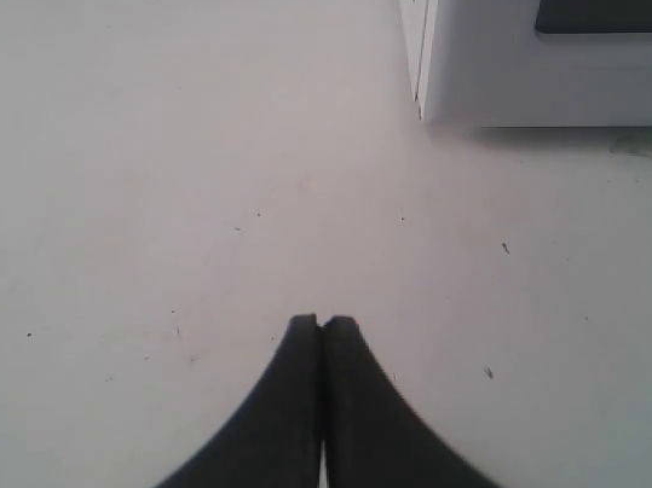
distance from camera to the microwave at (498, 46)? (in centimeters)
30.7 cm
In this picture, how far from the camera is the point at (180, 285)? (in centimeters)
28.8 cm
Is it more than 70 cm from the camera to the point at (570, 57)? Answer yes or no.
No
How much distance separates the camera from the point at (254, 76)? (in centimeters)
43.0 cm
